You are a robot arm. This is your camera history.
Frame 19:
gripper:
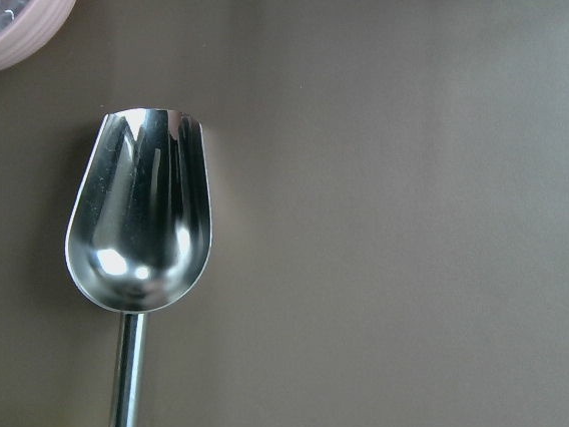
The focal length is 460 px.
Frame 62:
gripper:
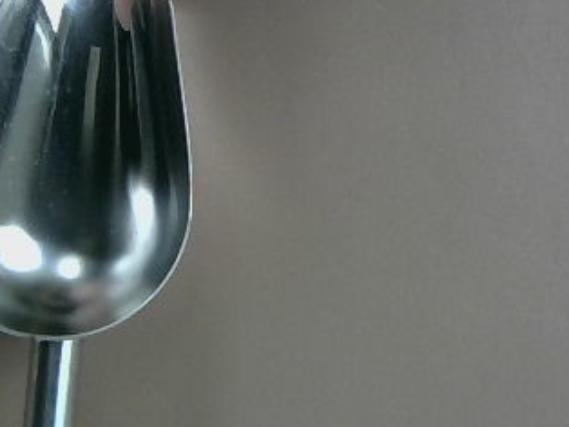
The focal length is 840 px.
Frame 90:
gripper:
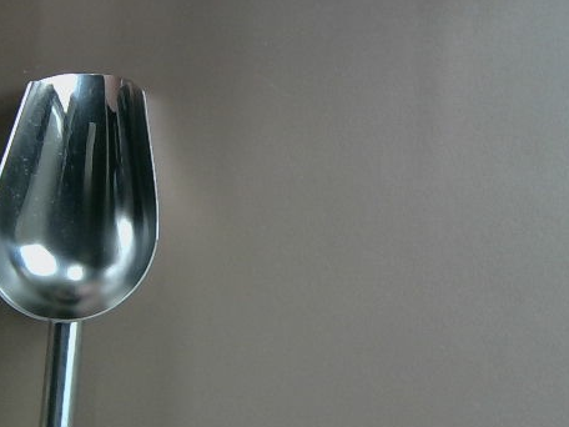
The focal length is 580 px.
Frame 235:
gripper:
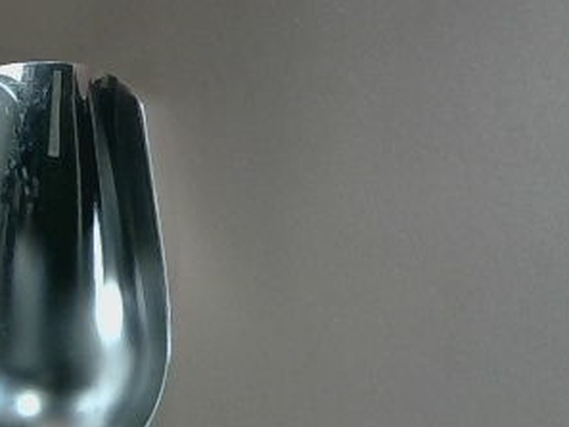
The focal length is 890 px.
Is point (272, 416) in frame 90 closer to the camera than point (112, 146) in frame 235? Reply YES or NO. NO.
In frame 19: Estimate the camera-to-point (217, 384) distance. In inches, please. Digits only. 14.2
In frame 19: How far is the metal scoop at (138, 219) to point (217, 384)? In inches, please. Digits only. 5.5
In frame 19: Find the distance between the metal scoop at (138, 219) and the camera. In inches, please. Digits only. 13.2
